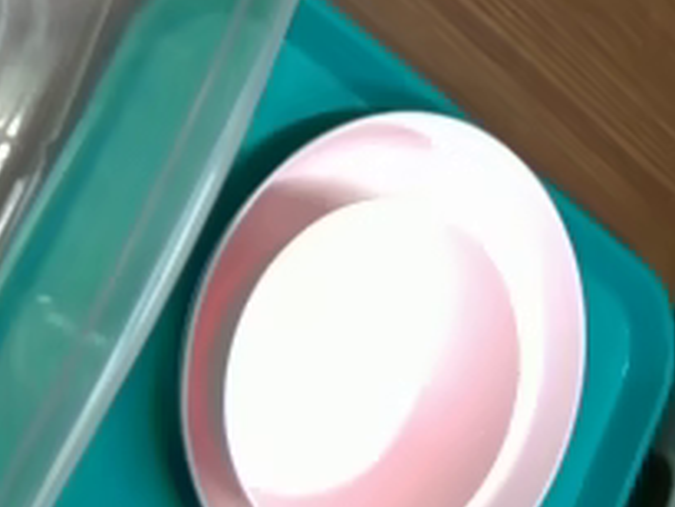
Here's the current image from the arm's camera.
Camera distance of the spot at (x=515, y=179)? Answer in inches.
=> around 16.3in
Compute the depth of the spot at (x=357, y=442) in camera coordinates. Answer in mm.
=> around 401mm
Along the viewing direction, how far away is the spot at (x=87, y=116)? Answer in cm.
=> around 31.7cm
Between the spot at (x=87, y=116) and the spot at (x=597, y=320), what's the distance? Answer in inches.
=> around 10.1in
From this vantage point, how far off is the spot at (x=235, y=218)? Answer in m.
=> around 0.351m
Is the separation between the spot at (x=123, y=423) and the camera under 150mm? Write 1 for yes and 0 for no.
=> 0
